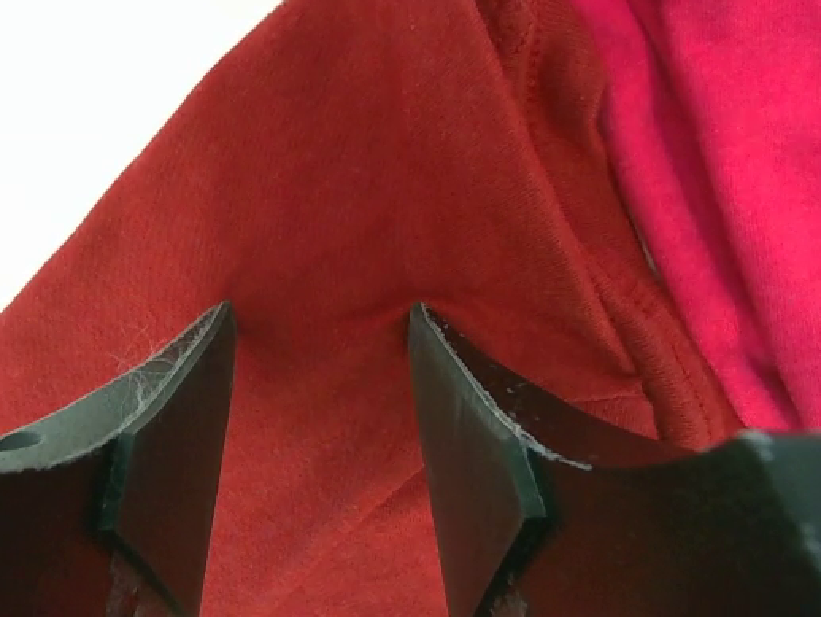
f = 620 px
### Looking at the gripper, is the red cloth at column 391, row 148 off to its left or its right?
Right.

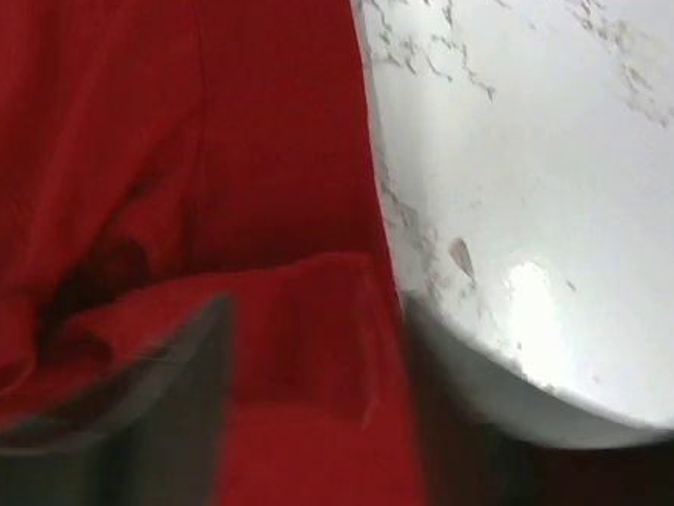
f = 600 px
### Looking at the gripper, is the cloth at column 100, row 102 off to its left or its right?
Left.

